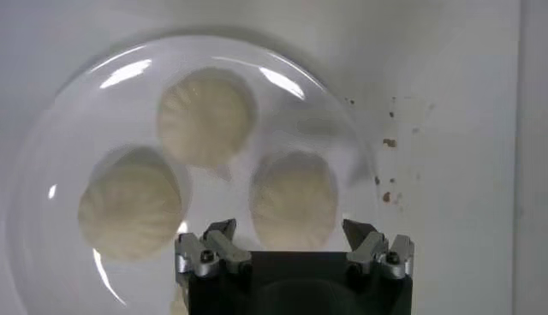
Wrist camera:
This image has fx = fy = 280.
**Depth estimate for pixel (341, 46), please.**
28.1 cm

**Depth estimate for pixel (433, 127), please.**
29.2 cm

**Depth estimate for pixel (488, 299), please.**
30.0 cm

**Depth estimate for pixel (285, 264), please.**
15.3 cm

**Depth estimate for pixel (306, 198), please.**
26.9 cm

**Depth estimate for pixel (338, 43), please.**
28.1 cm

